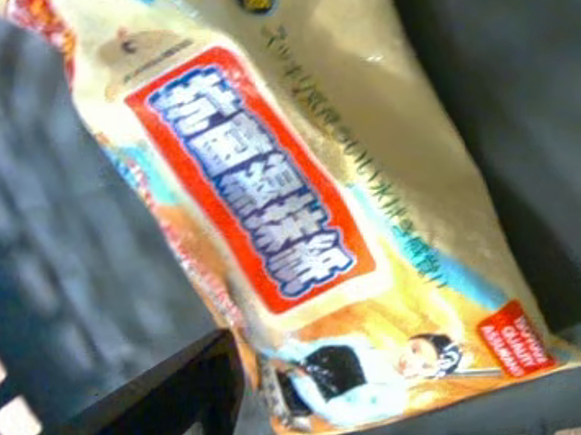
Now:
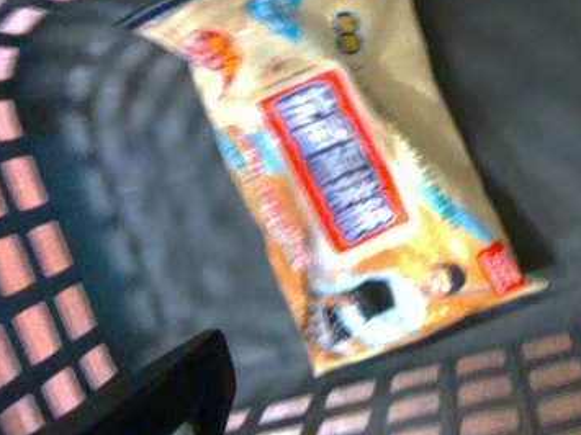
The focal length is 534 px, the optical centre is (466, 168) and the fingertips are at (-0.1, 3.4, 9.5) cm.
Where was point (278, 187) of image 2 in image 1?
[180, 221]
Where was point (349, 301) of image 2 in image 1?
[302, 371]
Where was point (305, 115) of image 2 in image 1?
[199, 116]
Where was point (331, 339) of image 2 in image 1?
[288, 411]
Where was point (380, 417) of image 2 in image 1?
out of view
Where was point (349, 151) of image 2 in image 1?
[276, 167]
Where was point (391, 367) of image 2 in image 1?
out of view
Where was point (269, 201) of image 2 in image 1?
[174, 239]
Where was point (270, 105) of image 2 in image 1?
[145, 102]
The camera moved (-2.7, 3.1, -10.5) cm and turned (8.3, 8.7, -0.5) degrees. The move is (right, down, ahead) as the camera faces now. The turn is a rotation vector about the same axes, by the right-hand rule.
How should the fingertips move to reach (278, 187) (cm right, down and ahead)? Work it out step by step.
Same point in image 1: (180, 221)
Lens distortion: small
Corrected for the turn = (180, 221) rotated by (-8.3, -8.7, 0.5) degrees = (55, 308)
Shift in x = 55 − 278 = -223 px
Pixels from centre = 55 − 466 = -411 px
Depth = (focal length × move right − pixels from centre × move ahead) ÷ shift = (534 × (-2.7) − (-411) × (-10.5)) ÷ (-223) = (-1441.8 − 4315.5) ÷ (-223) = -5757.3 ÷ (-223) = 25.8 cm
Right of the camera = (x − centre x) × depth ÷ focal length = (278 − 466) × 25.8 ÷ 534 = -9.1 cm
Down from the camera = (y − centre y) × depth ÷ focal length = (187 − 168) × 25.8 ÷ 534 = 0.9 cm
From the fingertips = (right, down, depth) − fingertips = (-9.1, 0.9, 25.8) − (-0.1, 3.4, 9.5) = (-9.0, -2.5, 16.3) cm
Between the fingers? no
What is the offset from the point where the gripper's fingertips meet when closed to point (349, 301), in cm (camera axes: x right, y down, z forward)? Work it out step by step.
Same point in image 1: (302, 371)
Lens distortion: small
Corrected for the turn = (302, 371) rotated by (-8.3, -8.7, 0.5) degrees = (190, 481)
Shift in y = 481 − 301 = 180 px
Pixels from centre = 481 − 168 = 313 px
Depth = (focal length × move down − pixels from centre × move ahead) ÷ shift = (534 × 3.1 − 313 × (-10.5)) ÷ 180 = (1655.4 − (-3286.5)) ÷ 180 = 4941.9 ÷ 180 = 27.5 cm
Right of the camera = (x − centre x) × depth ÷ focal length = (349 − 466) × 27.5 ÷ 534 = -6.0 cm
Down from the camera = (y − centre y) × depth ÷ focal length = (301 − 168) × 27.5 ÷ 534 = 6.8 cm
From the fingertips = (right, down, depth) − fingertips = (-6.0, 6.8, 27.5) − (-0.1, 3.4, 9.5) = (-5.9, 3.4, 18.0) cm
Between the fingers? no
